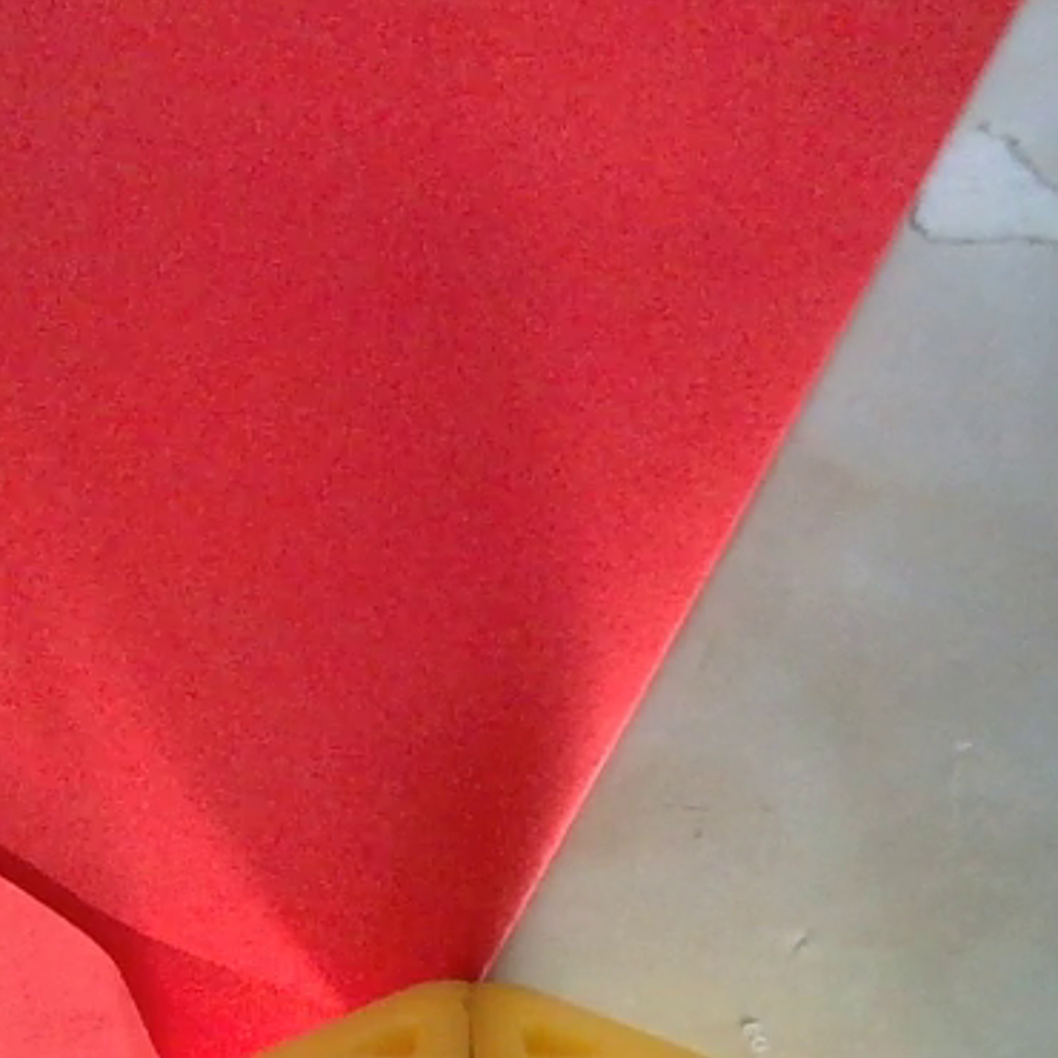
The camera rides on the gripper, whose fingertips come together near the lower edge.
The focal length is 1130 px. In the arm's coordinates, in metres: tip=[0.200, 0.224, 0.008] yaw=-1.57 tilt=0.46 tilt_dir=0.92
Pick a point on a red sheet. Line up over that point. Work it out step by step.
Red sheet: at (238, 361)
Going straight down, the gripper lands at: (470, 1036)
Offset right in the image ≈ -0.019 m
Offset up in the image ≈ 0.055 m
Image right, in the arm's axes = (cos(yaw), sin(yaw)) = (cos(-1.57), sin(-1.57)) = (0.001, -1.000)
Image up, in the arm's axes = (-sin(yaw), cos(yaw)) = (1.000, 0.001)
Move = offset right * image right + offset up * image up = -0.019 * (0.001, -1.000) + 0.055 * (1.000, 0.001) = (0.055, 0.019) m
Target = tip + move = (0.200, 0.224) + (0.055, 0.019) = (0.255, 0.243) m
Distance to move = sqrt(0.055^2 + 0.019^2) = 0.058 m
Lined up before the move (within 0.02 m)? 0.058 >= 0.02, so no
